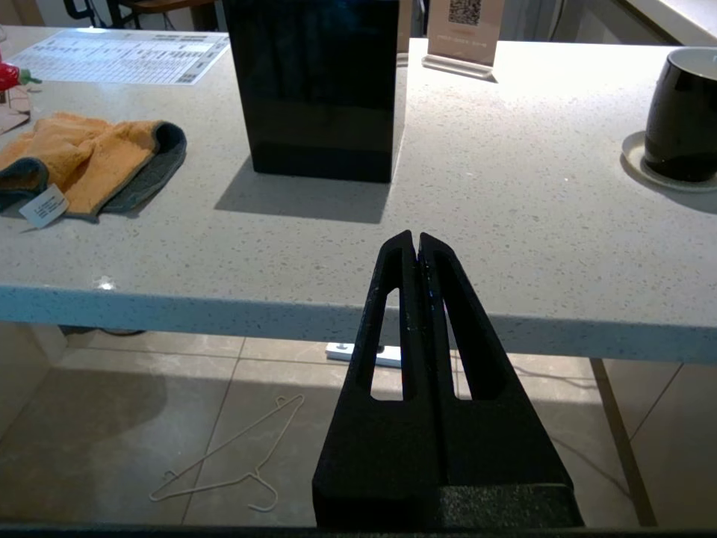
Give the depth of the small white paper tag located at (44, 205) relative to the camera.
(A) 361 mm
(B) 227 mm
A
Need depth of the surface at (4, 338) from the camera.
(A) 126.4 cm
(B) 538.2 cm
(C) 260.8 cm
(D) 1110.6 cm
A
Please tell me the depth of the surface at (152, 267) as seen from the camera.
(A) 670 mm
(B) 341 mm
B
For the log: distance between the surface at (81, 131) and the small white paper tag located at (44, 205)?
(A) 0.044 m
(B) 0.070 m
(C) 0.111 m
C
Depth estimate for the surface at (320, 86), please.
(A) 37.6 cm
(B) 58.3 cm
A
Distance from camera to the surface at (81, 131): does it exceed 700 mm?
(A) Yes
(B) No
B
